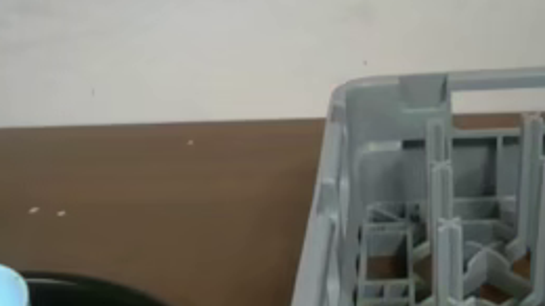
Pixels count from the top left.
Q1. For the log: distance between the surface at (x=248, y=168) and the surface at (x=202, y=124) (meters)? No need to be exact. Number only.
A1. 0.11

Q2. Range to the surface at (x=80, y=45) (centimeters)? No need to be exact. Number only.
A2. 66

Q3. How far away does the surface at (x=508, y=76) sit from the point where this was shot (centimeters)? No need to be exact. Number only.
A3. 41

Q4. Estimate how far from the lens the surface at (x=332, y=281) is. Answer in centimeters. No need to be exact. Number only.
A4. 27

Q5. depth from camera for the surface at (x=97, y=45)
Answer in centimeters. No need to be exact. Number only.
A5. 65

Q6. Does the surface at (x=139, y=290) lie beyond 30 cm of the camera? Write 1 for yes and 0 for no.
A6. 1

